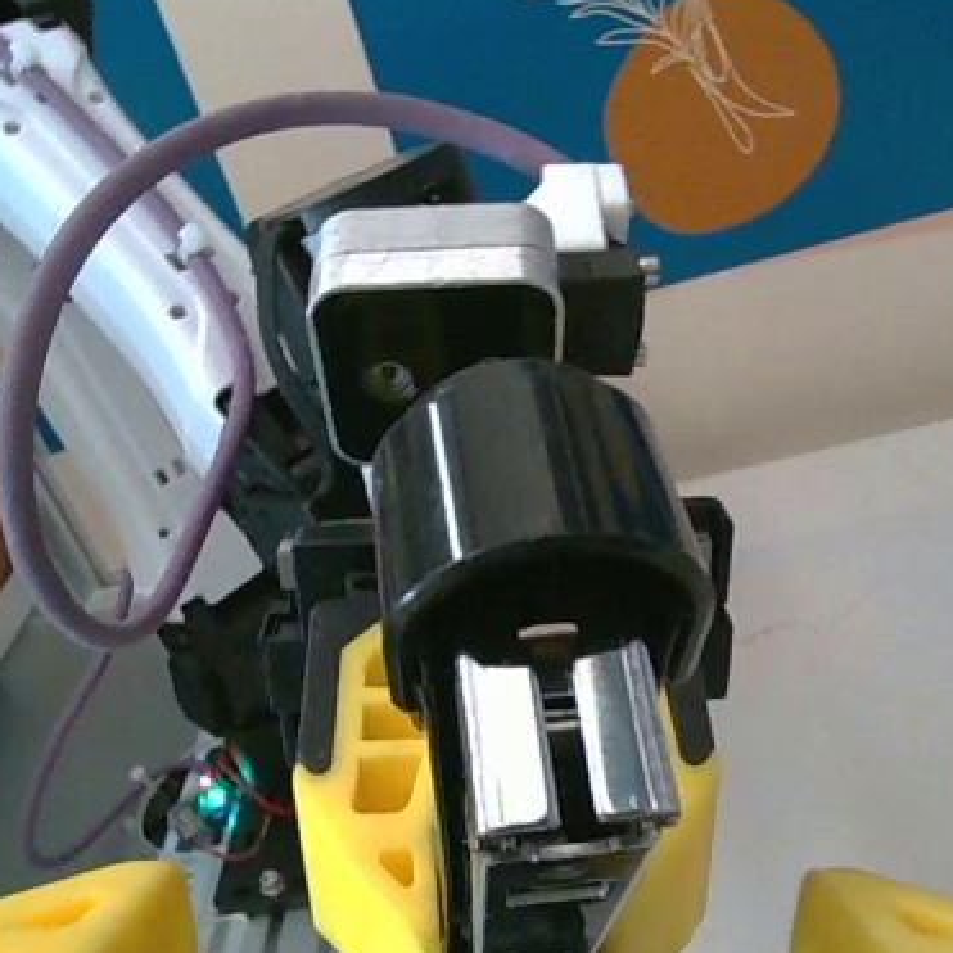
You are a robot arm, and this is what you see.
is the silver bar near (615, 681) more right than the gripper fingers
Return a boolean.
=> True
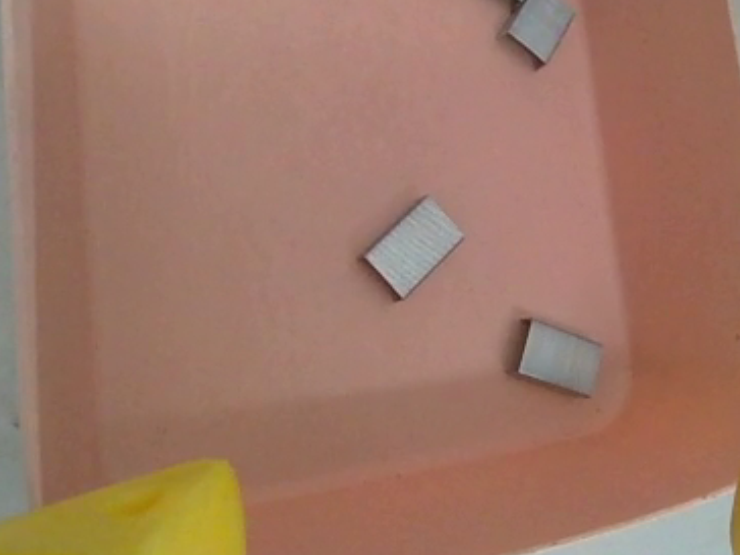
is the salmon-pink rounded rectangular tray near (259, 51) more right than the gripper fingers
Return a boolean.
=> False
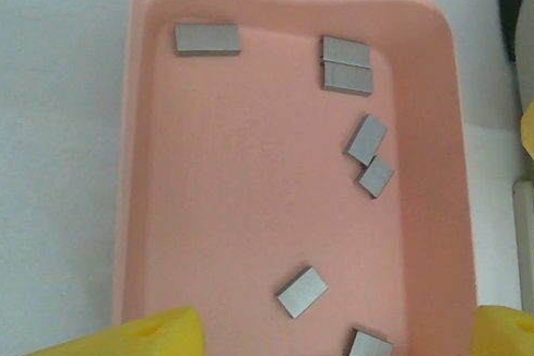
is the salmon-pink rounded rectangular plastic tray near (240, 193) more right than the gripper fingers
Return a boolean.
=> False
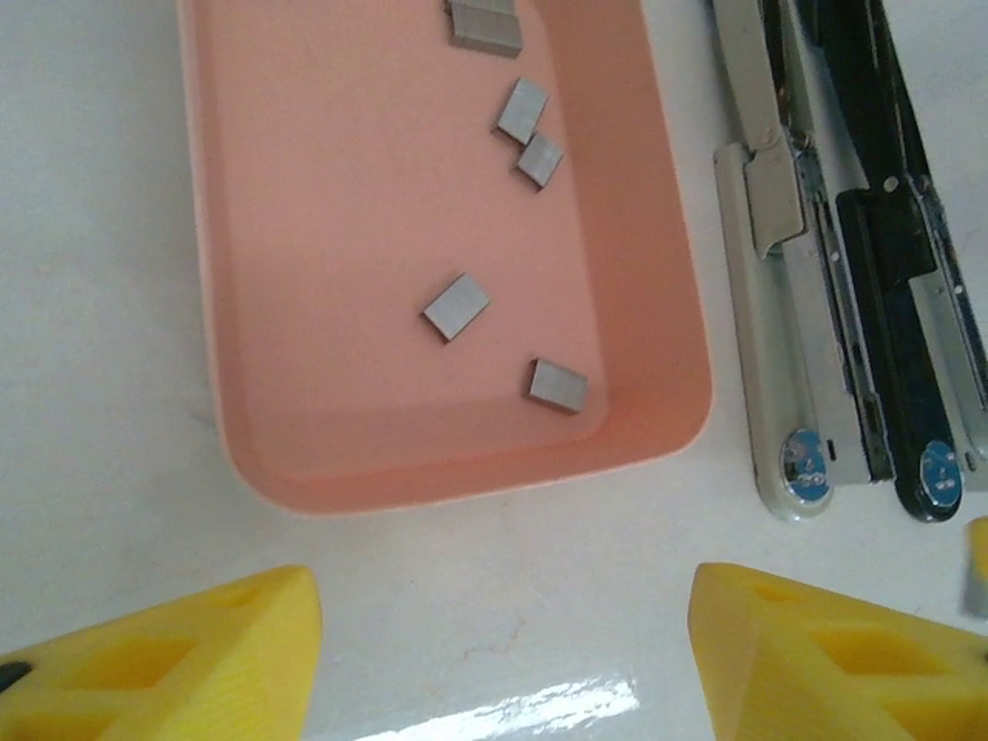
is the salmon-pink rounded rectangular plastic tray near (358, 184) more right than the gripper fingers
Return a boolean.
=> False
